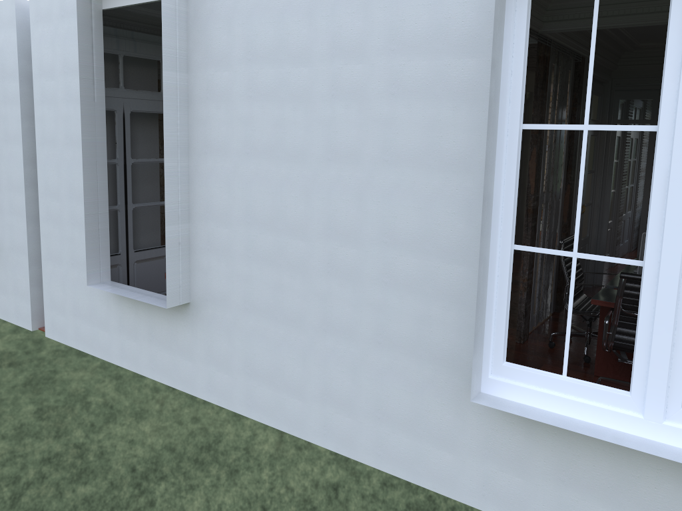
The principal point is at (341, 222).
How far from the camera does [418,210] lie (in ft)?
10.1

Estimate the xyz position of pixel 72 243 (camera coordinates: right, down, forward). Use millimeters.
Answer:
(-2273, 175, 5001)

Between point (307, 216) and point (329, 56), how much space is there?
36.5 inches

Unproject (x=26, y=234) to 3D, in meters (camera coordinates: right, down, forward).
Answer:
(-2.90, 0.11, 5.43)

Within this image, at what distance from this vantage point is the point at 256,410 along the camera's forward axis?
394 centimetres

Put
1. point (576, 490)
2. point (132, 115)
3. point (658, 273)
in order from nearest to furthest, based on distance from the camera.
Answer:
point (658, 273)
point (576, 490)
point (132, 115)

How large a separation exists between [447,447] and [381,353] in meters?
0.60

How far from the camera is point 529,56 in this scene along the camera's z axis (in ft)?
25.7

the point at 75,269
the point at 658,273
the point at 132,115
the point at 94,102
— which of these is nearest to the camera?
the point at 658,273

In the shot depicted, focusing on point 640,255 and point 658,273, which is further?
point 640,255

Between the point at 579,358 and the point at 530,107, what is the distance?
5484mm

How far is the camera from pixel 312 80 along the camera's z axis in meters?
3.39

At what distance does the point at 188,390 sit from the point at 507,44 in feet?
10.6

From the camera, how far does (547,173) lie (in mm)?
5766

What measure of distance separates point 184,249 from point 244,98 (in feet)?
3.81

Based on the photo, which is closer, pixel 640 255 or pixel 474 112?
pixel 474 112

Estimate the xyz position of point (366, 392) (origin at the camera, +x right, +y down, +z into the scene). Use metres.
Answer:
(0.15, 0.98, 3.40)

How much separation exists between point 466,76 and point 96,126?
297cm

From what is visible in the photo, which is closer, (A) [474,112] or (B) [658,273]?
(B) [658,273]

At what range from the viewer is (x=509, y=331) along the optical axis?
590 cm

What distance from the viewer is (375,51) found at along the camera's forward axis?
123 inches

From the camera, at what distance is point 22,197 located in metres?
5.40

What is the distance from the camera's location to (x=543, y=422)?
8.36ft
